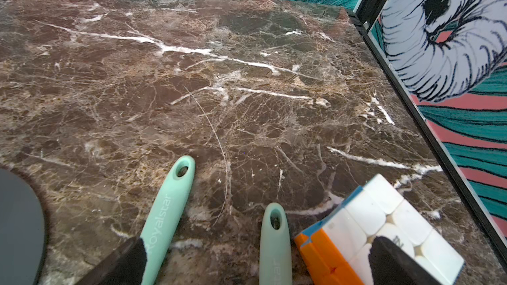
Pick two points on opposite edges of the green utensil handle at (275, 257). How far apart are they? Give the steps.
Real span ≈ 2.0 cm
Opposite edges: (260, 258), (291, 257)
Span in pixels = √((291 − 260)² + (258 − 257)²) = 31 px
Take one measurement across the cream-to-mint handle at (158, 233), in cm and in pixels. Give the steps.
Real span ≈ 1.9 cm
Opposite edges: (143, 227), (171, 238)
Span in pixels = √((171 − 143)² + (238 − 227)²) = 30 px
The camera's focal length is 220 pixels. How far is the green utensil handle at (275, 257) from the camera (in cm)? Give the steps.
Depth = focal length × real span / span in pixels = 220 × 2.0 / 31 = 14.2 cm
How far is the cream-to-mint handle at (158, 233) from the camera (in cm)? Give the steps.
Depth = focal length × real span / span in pixels = 220 × 1.9 / 30 = 13.9 cm
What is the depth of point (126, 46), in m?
0.25
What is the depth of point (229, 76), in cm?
25.0
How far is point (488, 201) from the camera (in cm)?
25.7
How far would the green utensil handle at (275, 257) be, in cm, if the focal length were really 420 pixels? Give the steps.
Depth = focal length × real span / span in pixels = 420 × 2.0 / 31 = 27.1 cm
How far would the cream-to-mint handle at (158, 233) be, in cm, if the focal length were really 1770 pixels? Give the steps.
Depth = focal length × real span / span in pixels = 1770 × 1.9 / 30 = 112.1 cm
